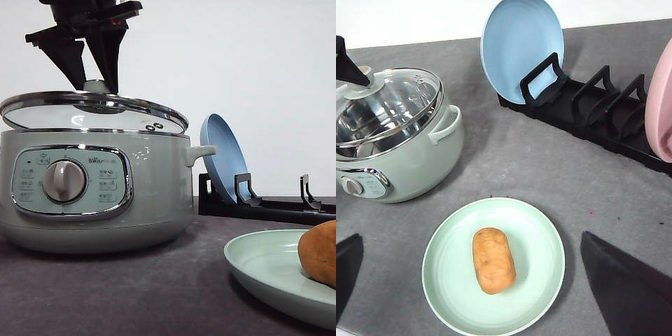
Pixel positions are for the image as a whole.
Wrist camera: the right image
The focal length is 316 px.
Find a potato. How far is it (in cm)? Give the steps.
Location: (493, 259)
Endpoints: (484, 228), (500, 291)
Size in pixels = √((500 − 484)² + (291 − 228)²) = 65 px
Actual size ≈ 8.7 cm
Depth = focal length × actual size / size in pixels = 316 × 8.7 / 65 = 42.3 cm
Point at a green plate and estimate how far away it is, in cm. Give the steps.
Location: (446, 276)
Endpoints: (422, 266), (565, 266)
Size in pixels = 565 − 422 = 143 px
Actual size ≈ 19.8 cm
Depth = focal length × actual size / size in pixels = 316 × 19.8 / 143 = 43.8 cm
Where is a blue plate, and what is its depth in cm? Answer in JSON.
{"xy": [519, 45], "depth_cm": 62.2}
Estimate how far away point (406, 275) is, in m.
0.486
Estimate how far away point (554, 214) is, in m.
0.485
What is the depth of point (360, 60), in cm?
102.5
